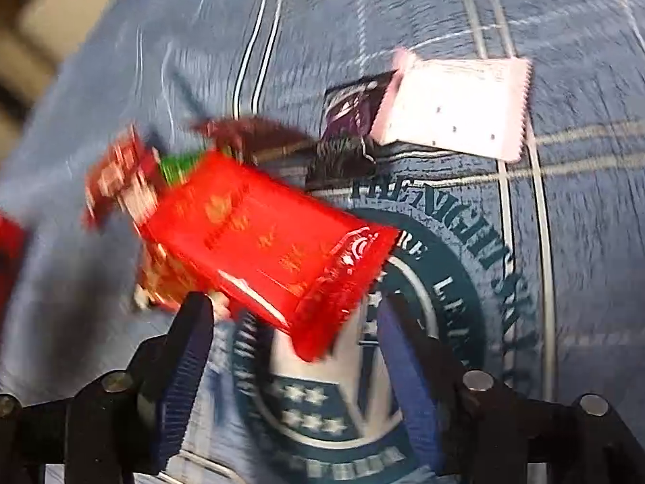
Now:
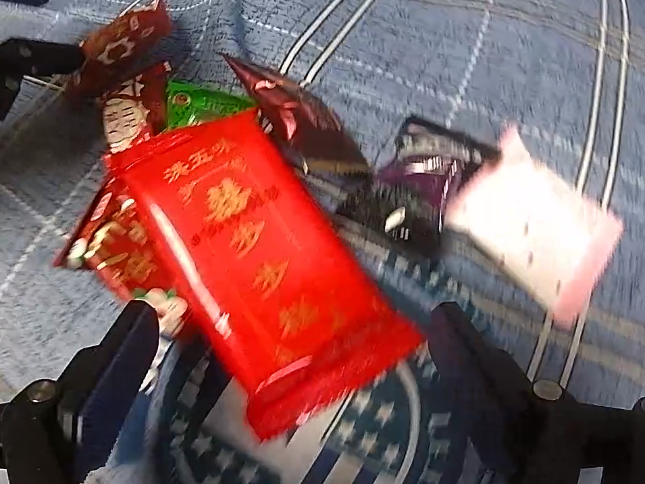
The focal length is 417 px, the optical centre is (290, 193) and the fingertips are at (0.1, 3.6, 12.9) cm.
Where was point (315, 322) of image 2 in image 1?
[309, 257]
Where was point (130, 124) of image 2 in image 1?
[144, 202]
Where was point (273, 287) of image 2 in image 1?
[271, 248]
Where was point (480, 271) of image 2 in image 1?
[426, 163]
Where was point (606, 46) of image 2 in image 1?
out of view
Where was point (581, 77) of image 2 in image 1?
out of view
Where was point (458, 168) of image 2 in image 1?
[359, 99]
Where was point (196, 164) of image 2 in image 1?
[190, 196]
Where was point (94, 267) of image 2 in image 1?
[159, 303]
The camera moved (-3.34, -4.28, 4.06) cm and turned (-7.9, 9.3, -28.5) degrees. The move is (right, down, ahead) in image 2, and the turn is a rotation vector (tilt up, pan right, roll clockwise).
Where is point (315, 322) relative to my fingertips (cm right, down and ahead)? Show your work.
In image 1: (309, 257)
Lens distortion: small
Corrected for the turn = (309, 257) rotated by (7.9, -9.3, 28.5) degrees = (225, 186)
Shift in y = 186 - 322 = -136 px
Pixels from centre = 186 - 193 = -7 px
Depth = (focal length * move down - pixels from centre * move ahead) / shift = (417 * (-4.28) - (-7) * 4.06) / (-136) = (-1784.76 - (-28.42)) / (-136) = -1756.34 / (-136) = 12.9 cm
Right of the camera = (x - centre x) * depth / focal length = (315 - 290) * 12.9 / 417 = 0.8 cm
Down from the camera = (y - centre y) * depth / focal length = (322 - 193) * 12.9 / 417 = 4.0 cm
From the fingertips = (right, down, depth) - fingertips = (0.8, 4.0, 12.9) - (0.1, 3.6, 12.9) = (0.7, 0.4, 0.0) cm
Between the fingers? yes
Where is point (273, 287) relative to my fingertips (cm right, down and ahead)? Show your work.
In image 1: (271, 248)
Lens distortion: small
Corrected for the turn = (271, 248) rotated by (7.9, -9.3, 28.5) degrees = (195, 160)
Shift in y = 160 - 287 = -127 px
Pixels from centre = 160 - 193 = -33 px
Depth = (focal length * move down - pixels from centre * move ahead) / shift = (417 * (-4.28) - (-33) * 4.06) / (-127) = (-1784.76 - (-133.98)) / (-127) = -1650.78 / (-127) = 13.0 cm
Right of the camera = (x - centre x) * depth / focal length = (273 - 290) * 13.0 / 417 = -0.5 cm
Down from the camera = (y - centre y) * depth / focal length = (287 - 193) * 13.0 / 417 = 2.9 cm
From the fingertips = (right, down, depth) - fingertips = (-0.5, 2.9, 13.0) - (0.1, 3.6, 12.9) = (-0.6, -0.7, 0.1) cm
Between the fingers? yes
